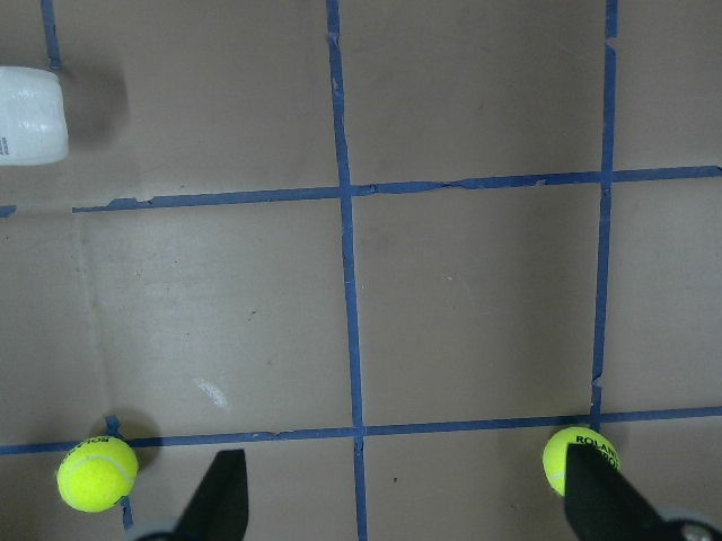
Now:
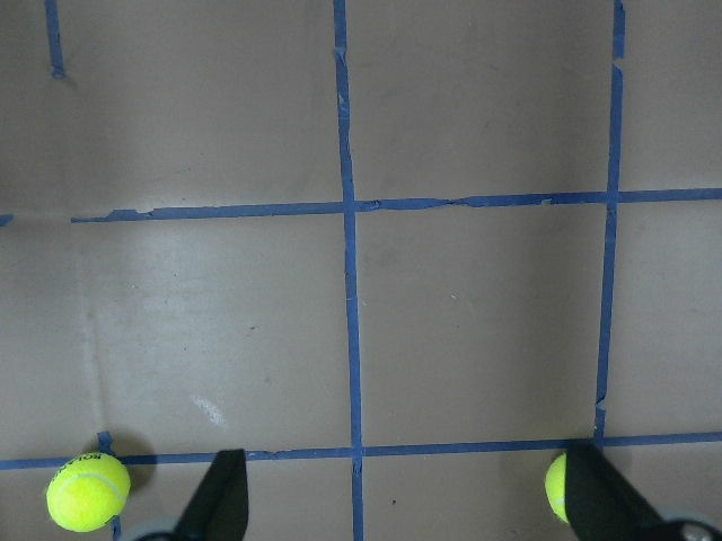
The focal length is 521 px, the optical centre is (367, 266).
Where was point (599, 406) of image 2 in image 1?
[595, 383]
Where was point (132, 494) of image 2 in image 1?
[140, 474]
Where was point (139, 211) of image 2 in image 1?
[139, 200]
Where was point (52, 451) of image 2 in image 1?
[62, 435]
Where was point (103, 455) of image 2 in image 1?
[111, 439]
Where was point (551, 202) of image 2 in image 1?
[545, 183]
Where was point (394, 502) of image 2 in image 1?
[395, 480]
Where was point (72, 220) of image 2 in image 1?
[74, 210]
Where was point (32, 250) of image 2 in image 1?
[35, 240]
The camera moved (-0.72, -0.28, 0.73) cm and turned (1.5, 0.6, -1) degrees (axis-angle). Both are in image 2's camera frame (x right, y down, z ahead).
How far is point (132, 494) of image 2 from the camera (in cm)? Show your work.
In image 1: (140, 474)
Lens distortion: small
Without the rotation = (140, 474) rotated by (-1.5, -0.6, 1) degrees = (127, 487)
Shift in y = 487 - 494 = -7 px, too small to triangulate
Depth ≈ 51.3 cm
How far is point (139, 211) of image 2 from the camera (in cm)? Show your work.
In image 1: (139, 200)
Lens distortion: small
Without the rotation = (139, 200) rotated by (-1.5, -0.6, 1) degrees = (134, 210)
Shift in x = 134 - 139 = -5 px, too small to triangulate
Depth ≈ 46.4 cm
